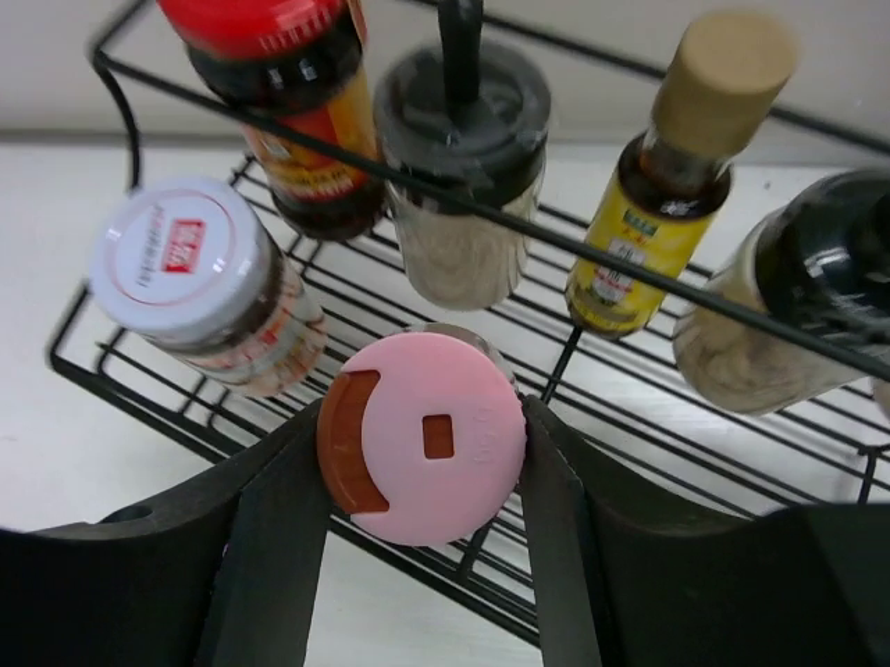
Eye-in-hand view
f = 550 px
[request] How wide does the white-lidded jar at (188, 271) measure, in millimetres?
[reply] 58 millimetres
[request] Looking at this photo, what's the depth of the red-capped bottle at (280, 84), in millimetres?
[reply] 191 millimetres
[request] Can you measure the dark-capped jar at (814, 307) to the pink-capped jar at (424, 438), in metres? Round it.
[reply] 0.13 metres
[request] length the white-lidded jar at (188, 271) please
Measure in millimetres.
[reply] 103 millimetres
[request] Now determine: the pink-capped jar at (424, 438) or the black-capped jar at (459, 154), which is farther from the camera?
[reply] The black-capped jar
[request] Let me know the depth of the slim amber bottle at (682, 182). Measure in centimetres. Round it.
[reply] 17 centimetres
